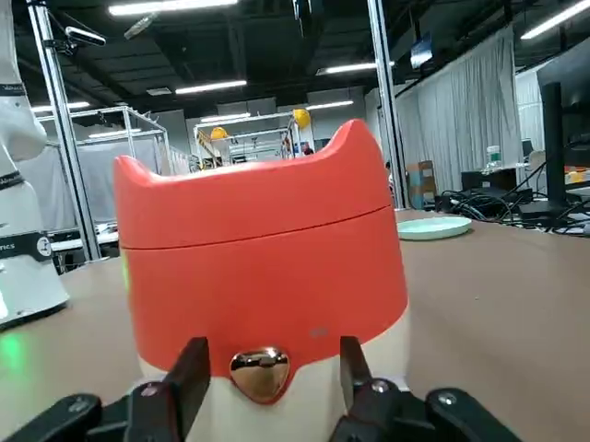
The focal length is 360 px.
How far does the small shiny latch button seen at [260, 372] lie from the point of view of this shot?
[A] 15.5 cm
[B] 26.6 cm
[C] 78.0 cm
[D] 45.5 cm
A
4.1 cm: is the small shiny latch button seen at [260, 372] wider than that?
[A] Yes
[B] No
B
